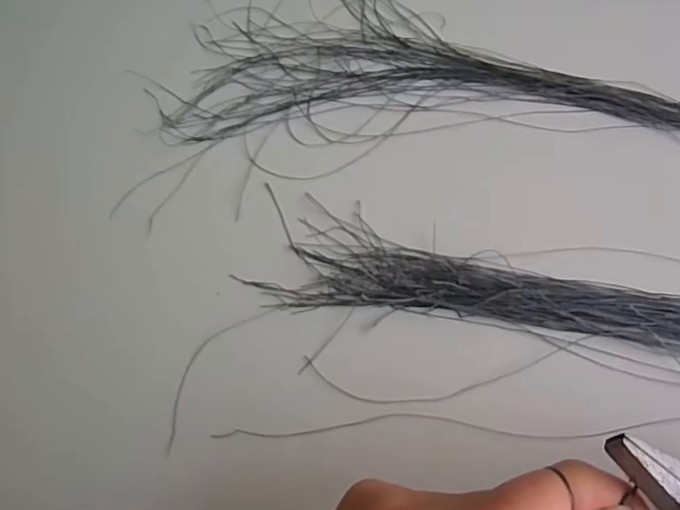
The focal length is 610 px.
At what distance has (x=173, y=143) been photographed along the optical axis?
0.256 metres

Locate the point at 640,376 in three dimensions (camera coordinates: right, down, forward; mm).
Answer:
(99, 41, 184)

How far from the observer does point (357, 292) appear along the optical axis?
21.3 cm

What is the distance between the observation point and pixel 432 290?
20.4 centimetres

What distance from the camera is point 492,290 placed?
201 millimetres

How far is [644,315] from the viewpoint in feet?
0.619

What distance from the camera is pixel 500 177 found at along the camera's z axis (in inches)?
8.70

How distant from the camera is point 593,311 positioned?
0.631 ft

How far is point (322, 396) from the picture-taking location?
20.4 centimetres

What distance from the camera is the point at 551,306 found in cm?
19.5
